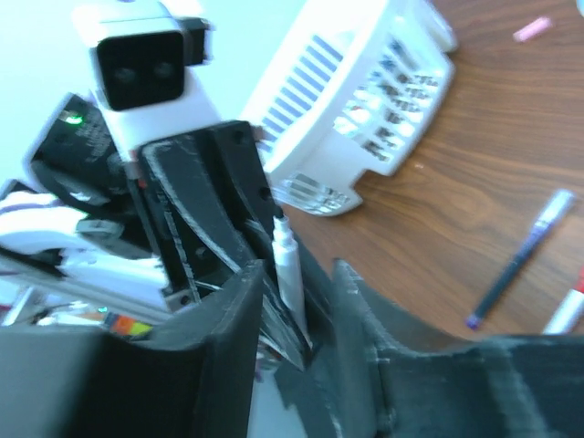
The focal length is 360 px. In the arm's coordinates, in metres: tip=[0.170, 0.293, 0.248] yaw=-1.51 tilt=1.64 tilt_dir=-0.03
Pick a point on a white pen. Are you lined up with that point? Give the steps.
White pen: at (285, 245)
Spot straight below the gripper: (295, 267)
Error right in the image ≈ 0.010 m (as if seen from straight overhead; perspective puts the point's pixel left of the landing spot)
Error up in the image ≈ -0.002 m
Image right, in the arm's axes = (cos(yaw), sin(yaw)) = (cos(-1.51), sin(-1.51)) = (0.061, -0.998)
Image up, in the arm's axes = (-sin(yaw), cos(yaw)) = (0.998, 0.061)
Move = error right * image right + error up * image up = 0.010 * (0.061, -0.998) + (-0.002) * (0.998, 0.061) = (-0.001, -0.010) m
Goal = tip + move = (0.170, 0.293) + (-0.001, -0.010) = (0.169, 0.283) m
Distance to move = sqrt((-0.001)^2 + (-0.010)^2) = 0.010 m
Lined up (within 0.02 m)? 0.010 < 0.02, so yes
